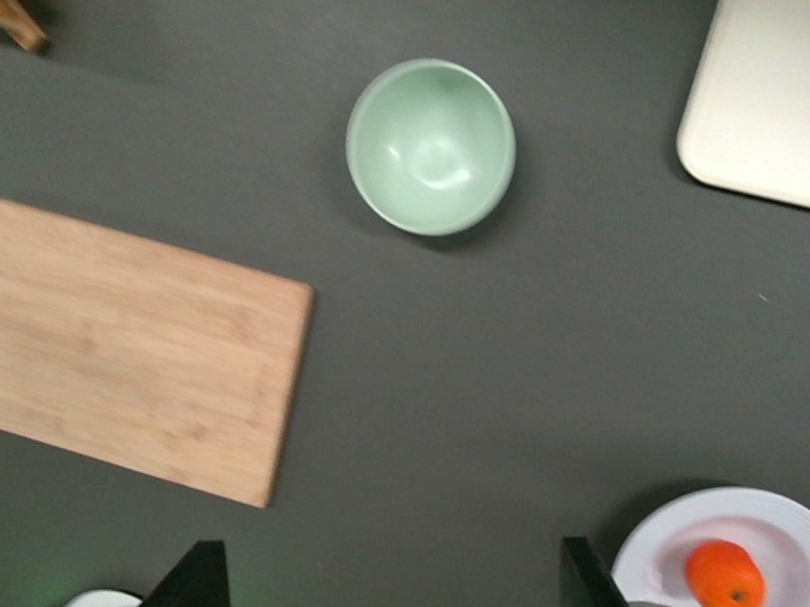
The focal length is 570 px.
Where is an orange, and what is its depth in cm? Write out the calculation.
Position in the image: (723, 575)
Endpoints: (696, 599), (753, 561)
Span in pixels = √((753 − 696)² + (599 − 561)²) = 69 px
True span ≈ 6.2 cm
Depth = focal length × true span ÷ span in pixels = 570 × 6.2 ÷ 69 = 51.2 cm
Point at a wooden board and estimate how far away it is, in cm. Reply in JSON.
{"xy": [140, 354], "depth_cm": 57.3}
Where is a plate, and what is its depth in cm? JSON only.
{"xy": [801, 560], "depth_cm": 54.2}
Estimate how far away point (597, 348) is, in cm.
54.0
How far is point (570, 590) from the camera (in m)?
0.14
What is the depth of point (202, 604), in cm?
13.5
